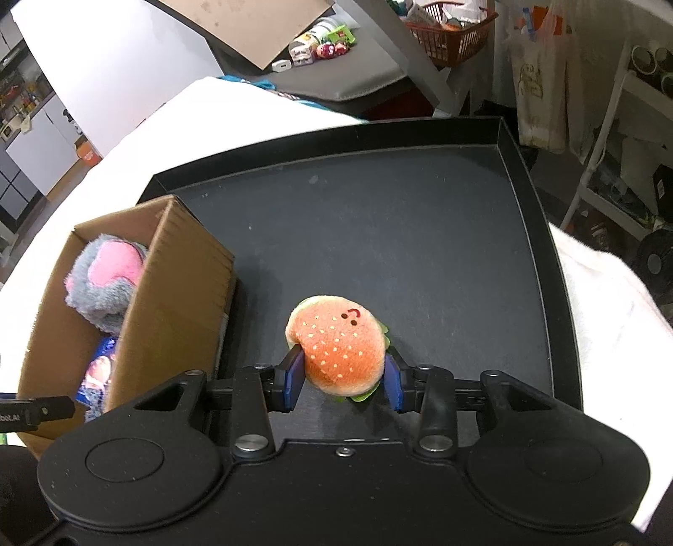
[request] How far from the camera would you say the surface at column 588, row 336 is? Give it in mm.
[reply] About 160 millimetres from the camera.
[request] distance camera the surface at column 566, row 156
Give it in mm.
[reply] 470 millimetres from the camera.
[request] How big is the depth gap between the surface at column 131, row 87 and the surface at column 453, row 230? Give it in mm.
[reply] Just about 776 millimetres.
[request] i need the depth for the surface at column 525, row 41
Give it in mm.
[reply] It's about 334 millimetres away.
